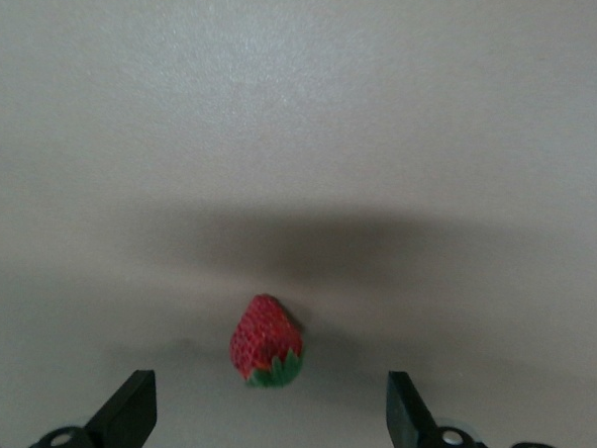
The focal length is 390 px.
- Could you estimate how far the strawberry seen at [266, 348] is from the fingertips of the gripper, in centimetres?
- Looks like 1.5 cm.
